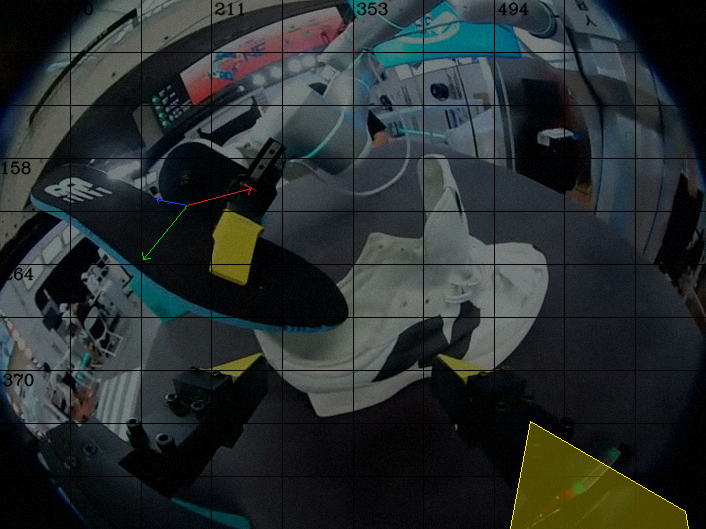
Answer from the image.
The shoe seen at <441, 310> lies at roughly 15.4 cm from the camera.
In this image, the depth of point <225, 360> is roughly 29.5 cm.
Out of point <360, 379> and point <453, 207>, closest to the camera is point <453, 207>.
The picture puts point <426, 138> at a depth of 365.3 cm.
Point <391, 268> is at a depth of 18.5 cm.
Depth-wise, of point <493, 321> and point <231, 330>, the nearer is point <493, 321>.
